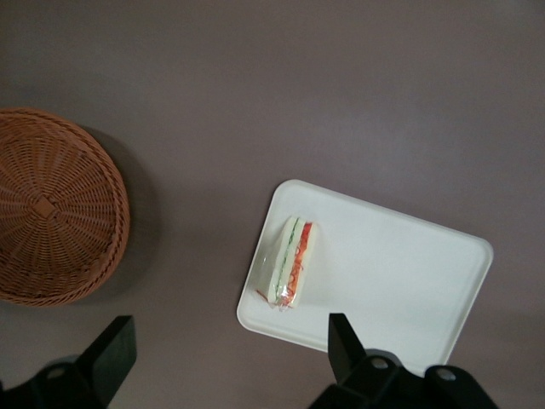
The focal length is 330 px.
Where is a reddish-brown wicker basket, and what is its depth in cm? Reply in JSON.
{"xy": [63, 193], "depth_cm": 51.7}
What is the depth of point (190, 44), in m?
0.499
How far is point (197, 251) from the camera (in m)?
0.551
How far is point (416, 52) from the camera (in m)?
0.505
